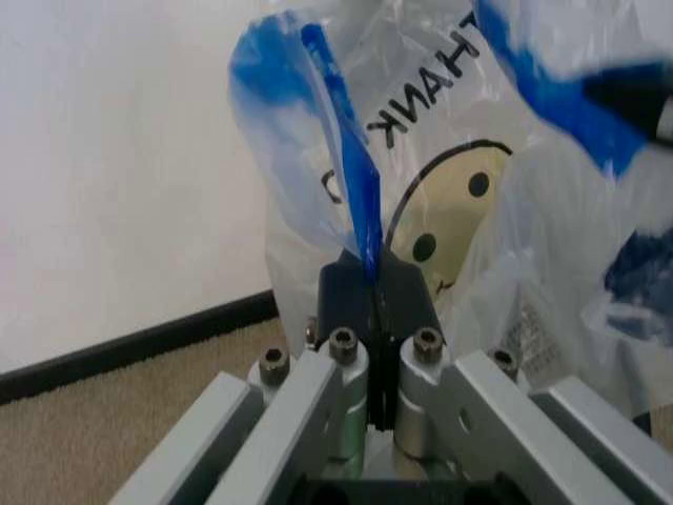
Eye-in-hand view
### From where this photo was taken, how far away is the surface at (x=151, y=142) in mm? Roughly is fine.
Around 453 millimeters.

### At what distance from the camera does the surface at (x=244, y=204) appear in mm? Roughly is fine.
Around 517 millimeters.

### At what distance from the camera does the surface at (x=261, y=229) appear in mm? Roughly is fine.
Around 540 millimeters.

